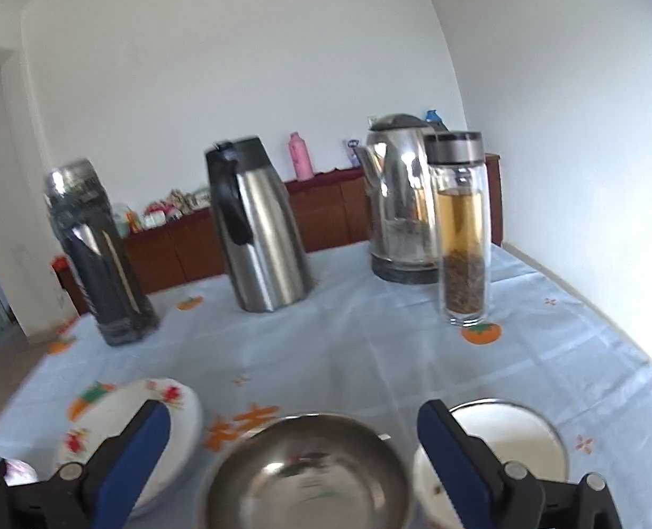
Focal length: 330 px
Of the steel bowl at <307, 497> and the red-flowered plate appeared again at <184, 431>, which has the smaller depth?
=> the steel bowl
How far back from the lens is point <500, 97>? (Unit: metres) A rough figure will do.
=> around 1.77 metres
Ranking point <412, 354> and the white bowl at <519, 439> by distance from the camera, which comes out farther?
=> point <412, 354>
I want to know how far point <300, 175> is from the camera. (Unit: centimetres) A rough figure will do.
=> around 232 centimetres
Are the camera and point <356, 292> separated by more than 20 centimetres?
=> yes
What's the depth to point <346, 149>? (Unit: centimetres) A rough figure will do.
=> around 238 centimetres
